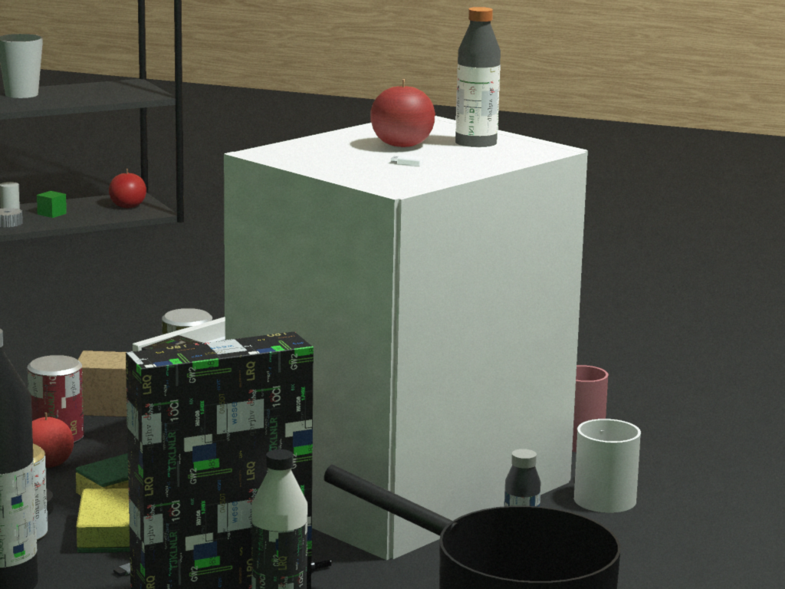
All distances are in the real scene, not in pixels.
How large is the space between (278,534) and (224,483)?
0.293 feet

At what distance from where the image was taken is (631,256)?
366.2cm

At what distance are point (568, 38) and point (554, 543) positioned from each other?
2591 mm

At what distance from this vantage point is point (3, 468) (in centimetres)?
224.4

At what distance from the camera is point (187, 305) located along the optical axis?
3.333m

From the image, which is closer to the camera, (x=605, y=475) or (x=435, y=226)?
(x=435, y=226)

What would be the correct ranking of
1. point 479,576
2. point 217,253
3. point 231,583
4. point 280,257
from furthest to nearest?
point 217,253 > point 280,257 > point 231,583 > point 479,576

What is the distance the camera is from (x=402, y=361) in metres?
2.343

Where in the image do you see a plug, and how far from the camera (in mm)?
[408,160], 2424 mm

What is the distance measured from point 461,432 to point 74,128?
2.309m

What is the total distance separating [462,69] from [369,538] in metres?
0.598

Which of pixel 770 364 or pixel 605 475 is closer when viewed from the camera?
pixel 605 475

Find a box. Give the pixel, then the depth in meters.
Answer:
(103,383), 2.829 meters

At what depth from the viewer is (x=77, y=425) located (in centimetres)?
273.8

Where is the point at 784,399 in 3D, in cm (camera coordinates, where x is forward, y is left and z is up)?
(296.5, -58.5, -15.7)

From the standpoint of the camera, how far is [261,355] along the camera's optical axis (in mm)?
2213

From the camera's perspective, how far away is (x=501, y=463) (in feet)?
8.306

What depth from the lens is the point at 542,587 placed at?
82.82 inches

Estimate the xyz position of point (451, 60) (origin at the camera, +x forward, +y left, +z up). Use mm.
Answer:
(4822, -144, 566)
